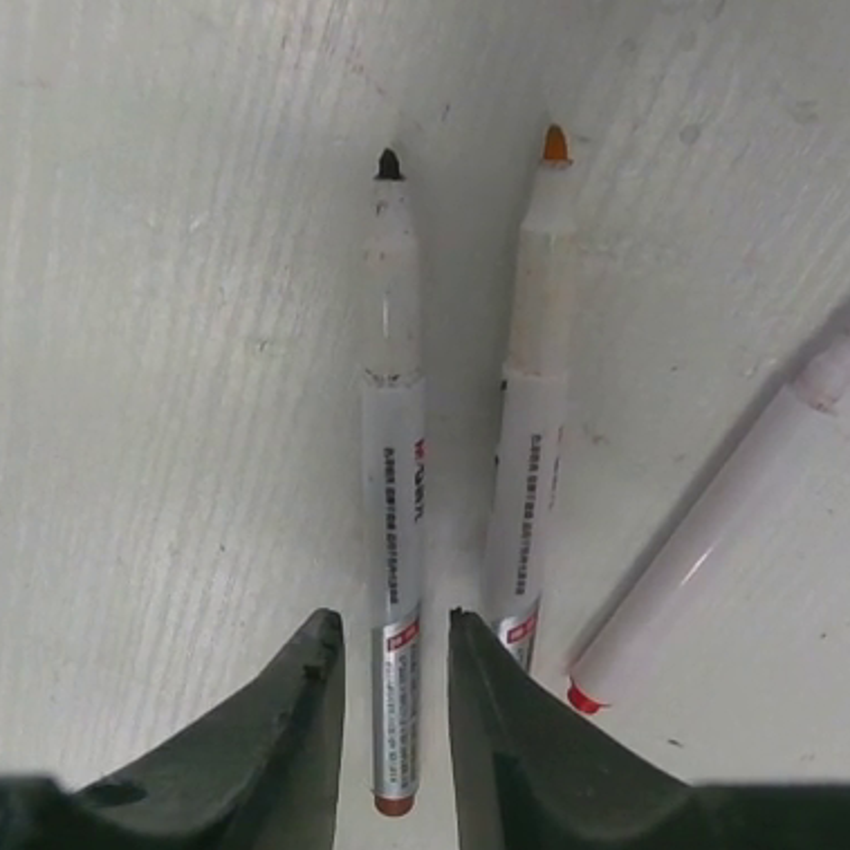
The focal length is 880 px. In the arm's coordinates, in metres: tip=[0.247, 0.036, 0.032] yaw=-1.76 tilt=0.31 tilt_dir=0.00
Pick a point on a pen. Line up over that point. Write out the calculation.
Pen: pixel (532, 377)
Spot straight below the gripper: (399, 602)
Offset right in the picture: about 0.020 m
Offset up in the picture: about 0.044 m
Picture right, in the arm's axes = (cos(yaw), sin(yaw)) = (cos(-1.76), sin(-1.76)) = (-0.188, -0.982)
Picture up, in the arm's axes = (-sin(yaw), cos(yaw)) = (0.982, -0.188)
Move = offset right * picture right + offset up * picture up = 0.020 * (-0.188, -0.982) + 0.044 * (0.982, -0.188) = (0.039, -0.028) m
New position = tip + move = (0.247, 0.036) + (0.039, -0.028) = (0.286, 0.008) m
Distance to move = sqrt(0.039^2 + (-0.028)^2) = 0.048 m
Lined up before the move (within 0.02 m)? 0.048 >= 0.02, so no
